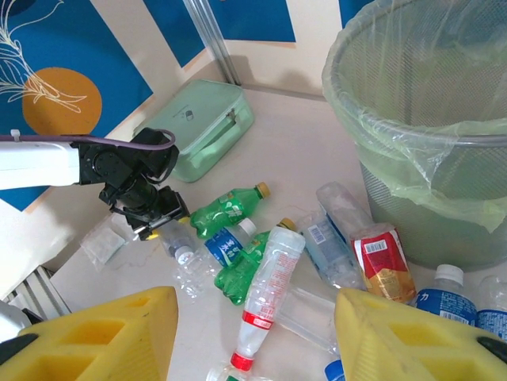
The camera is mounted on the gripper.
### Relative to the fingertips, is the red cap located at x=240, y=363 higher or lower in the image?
lower

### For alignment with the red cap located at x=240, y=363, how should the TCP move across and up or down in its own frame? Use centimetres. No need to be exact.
left: 2 centimetres and down: 33 centimetres

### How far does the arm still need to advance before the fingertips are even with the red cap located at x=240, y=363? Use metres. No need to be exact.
~0.20 metres

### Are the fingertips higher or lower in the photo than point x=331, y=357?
higher

